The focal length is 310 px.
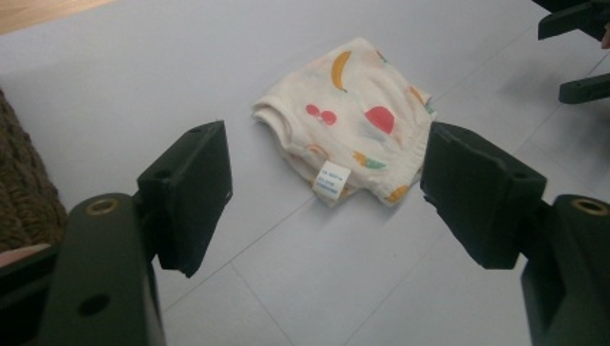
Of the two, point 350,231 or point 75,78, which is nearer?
point 350,231

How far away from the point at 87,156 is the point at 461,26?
438 mm

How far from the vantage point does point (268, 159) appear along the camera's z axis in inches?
10.34

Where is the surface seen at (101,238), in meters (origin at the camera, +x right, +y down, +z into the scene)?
(-0.042, 0.013, 0.064)

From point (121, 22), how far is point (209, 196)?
314 millimetres

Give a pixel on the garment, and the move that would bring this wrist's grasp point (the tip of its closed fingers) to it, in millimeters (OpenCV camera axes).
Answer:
[353,117], offset (39, -46, 176)

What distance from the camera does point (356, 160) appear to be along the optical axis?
24.3 centimetres

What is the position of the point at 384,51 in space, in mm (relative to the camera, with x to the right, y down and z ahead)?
(89, -137, 349)

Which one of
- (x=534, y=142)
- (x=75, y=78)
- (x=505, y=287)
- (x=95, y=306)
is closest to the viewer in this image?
(x=95, y=306)

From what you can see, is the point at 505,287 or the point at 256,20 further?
the point at 256,20

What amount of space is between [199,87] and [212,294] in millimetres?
182

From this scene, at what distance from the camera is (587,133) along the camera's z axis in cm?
34.0

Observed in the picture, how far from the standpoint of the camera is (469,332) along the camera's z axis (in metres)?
0.222

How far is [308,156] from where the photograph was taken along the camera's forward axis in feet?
0.789

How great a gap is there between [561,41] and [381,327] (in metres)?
0.459

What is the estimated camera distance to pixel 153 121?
263mm

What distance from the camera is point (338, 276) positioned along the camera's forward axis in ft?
0.742

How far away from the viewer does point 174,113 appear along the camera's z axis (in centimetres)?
27.0
